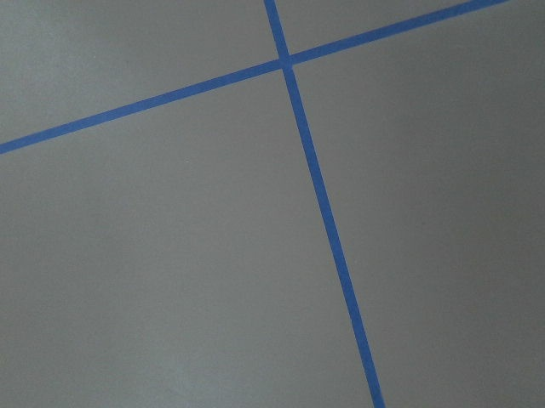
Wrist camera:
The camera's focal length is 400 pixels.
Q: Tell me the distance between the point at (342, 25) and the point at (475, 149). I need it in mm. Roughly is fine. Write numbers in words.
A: One hundred sixty-nine millimetres
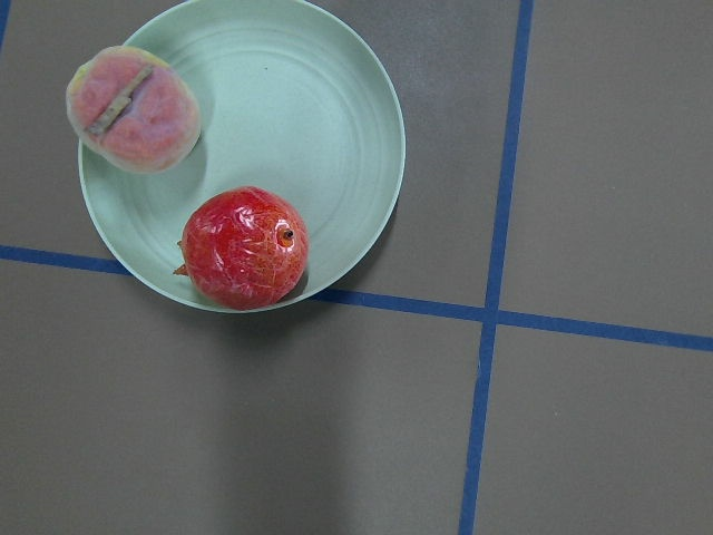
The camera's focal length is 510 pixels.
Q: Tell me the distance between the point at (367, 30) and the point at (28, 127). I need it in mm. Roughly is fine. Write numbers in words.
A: Two hundred seventy-three millimetres
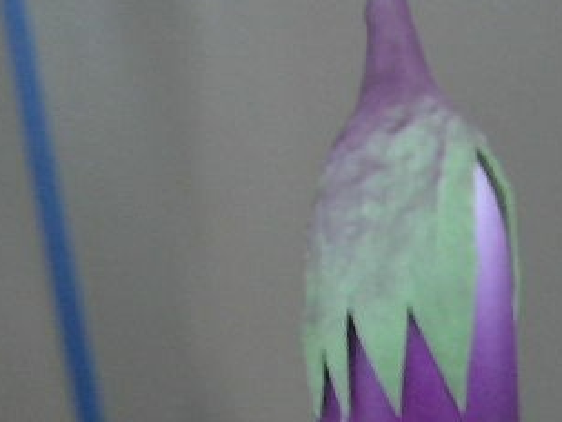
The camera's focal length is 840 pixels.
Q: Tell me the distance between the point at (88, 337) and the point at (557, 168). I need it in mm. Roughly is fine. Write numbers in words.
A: One hundred seventy-seven millimetres
